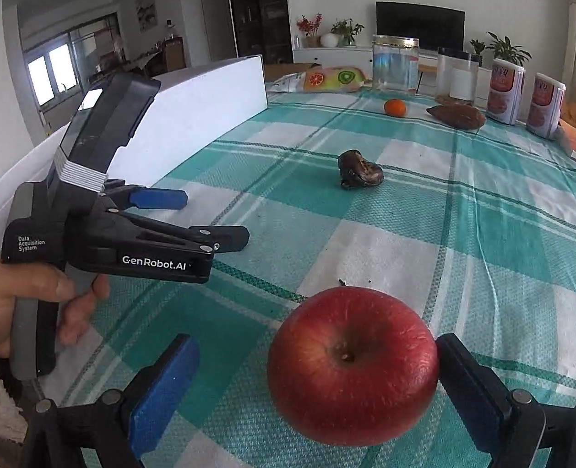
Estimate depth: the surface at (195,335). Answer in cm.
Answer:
About 15.5 centimetres
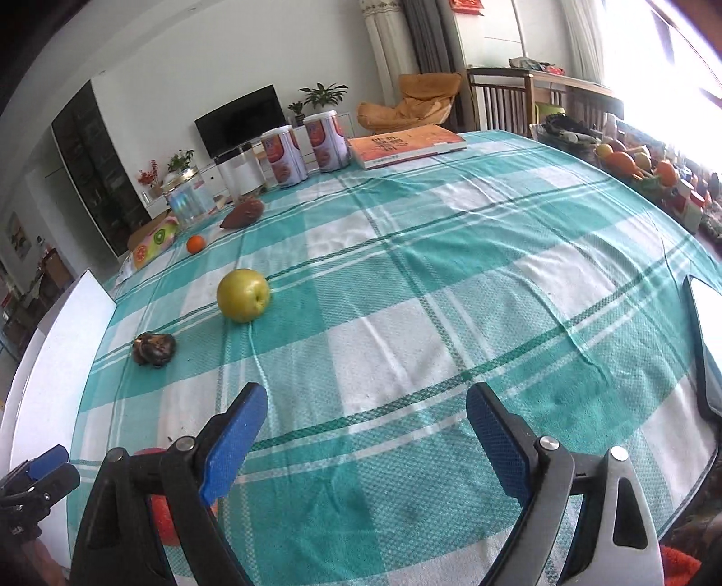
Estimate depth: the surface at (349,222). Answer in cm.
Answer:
About 32.6 centimetres
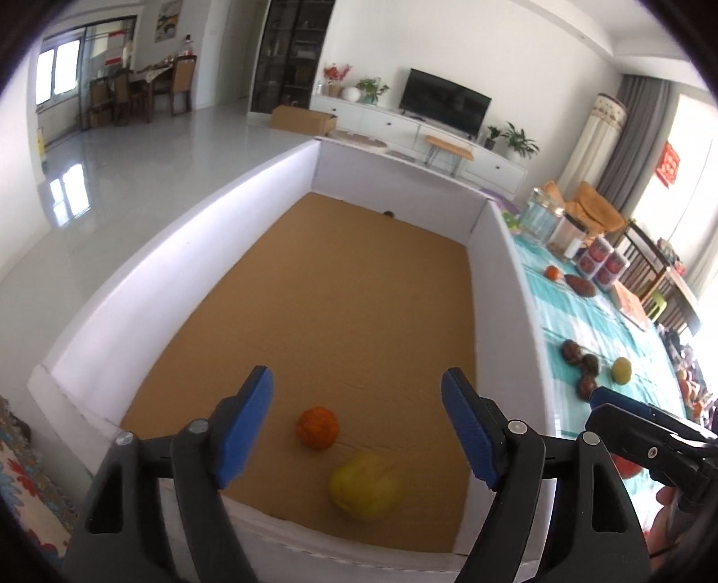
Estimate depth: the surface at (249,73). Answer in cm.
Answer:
About 321.9 centimetres
